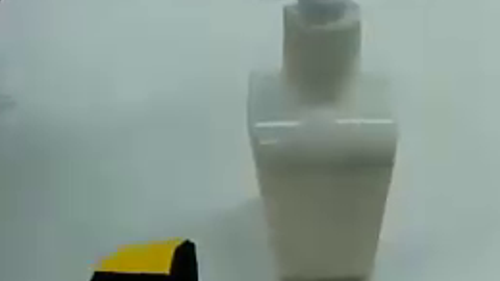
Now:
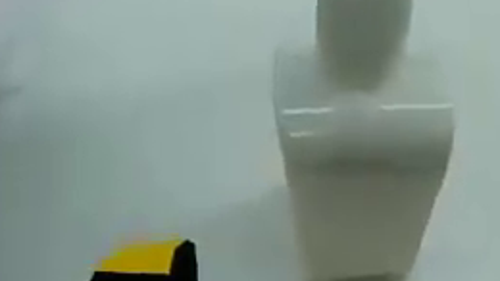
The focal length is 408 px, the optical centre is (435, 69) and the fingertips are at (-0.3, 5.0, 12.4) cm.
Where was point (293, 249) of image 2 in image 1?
[267, 249]
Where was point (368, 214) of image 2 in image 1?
[329, 213]
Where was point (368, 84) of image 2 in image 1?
[326, 102]
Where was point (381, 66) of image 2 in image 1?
[336, 87]
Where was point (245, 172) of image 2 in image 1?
[224, 181]
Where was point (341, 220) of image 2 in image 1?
[308, 223]
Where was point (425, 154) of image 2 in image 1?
[375, 163]
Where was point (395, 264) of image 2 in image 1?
[357, 265]
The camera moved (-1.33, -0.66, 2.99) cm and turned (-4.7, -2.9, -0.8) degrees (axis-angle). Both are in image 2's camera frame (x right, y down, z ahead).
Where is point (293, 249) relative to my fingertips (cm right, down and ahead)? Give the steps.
Same point in image 1: (267, 249)
Lens distortion: too large to triangulate
Depth by eye ≈ 21.0 cm
Right of the camera ≈ -8.2 cm
Down from the camera ≈ 10.4 cm
From the fingertips = (right, down, depth) - fingertips = (-8.2, 10.4, 21.0) - (-0.3, 5.0, 12.4) = (-7.9, 5.4, 8.6) cm
Would the fingertips close on that exact spot? no
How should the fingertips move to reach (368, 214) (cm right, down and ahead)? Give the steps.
Same point in image 1: (329, 213)
Lens distortion: significant, but it mostly cancels in the depth
Corrected for the turn = (329, 213) rotated by (4.7, 2.9, 0.8) degrees = (351, 174)
Parallax in y = 174 - 214 = -40 px
Pixels from centre = 174 - 69 = 105 px
Depth = (focal length * move down - pixels from centre * move ahead) / parallax = (408 * (-0.66) - 105 * 2.99) / (-40) = (-269.28 - 313.95) / (-40) = -583.23 / (-40) = 14.6 cm
Right of the camera ≈ -2.5 cm
Down from the camera ≈ 5.5 cm
From the fingertips = (right, down, depth) - fingertips = (-2.5, 5.5, 14.6) - (-0.3, 5.0, 12.4) = (-2.2, 0.5, 2.2) cm
Would the fingertips close on that exact spot? no
